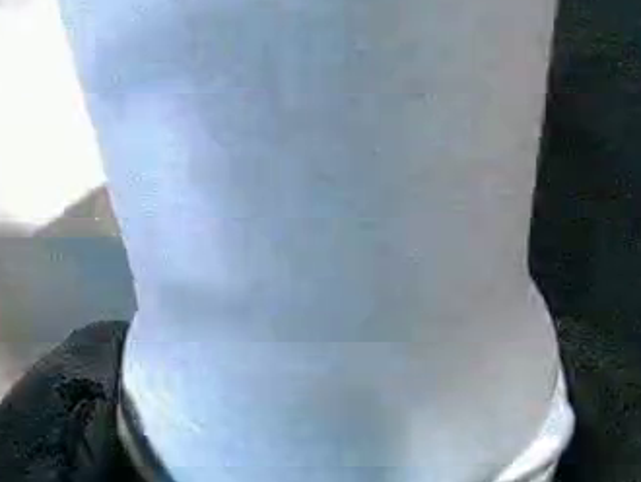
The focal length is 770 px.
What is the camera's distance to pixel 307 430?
7.2 cm

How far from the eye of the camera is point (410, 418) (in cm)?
7.2

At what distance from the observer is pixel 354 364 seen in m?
0.070

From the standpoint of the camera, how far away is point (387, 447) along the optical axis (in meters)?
0.072

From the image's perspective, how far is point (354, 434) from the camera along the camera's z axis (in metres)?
0.072
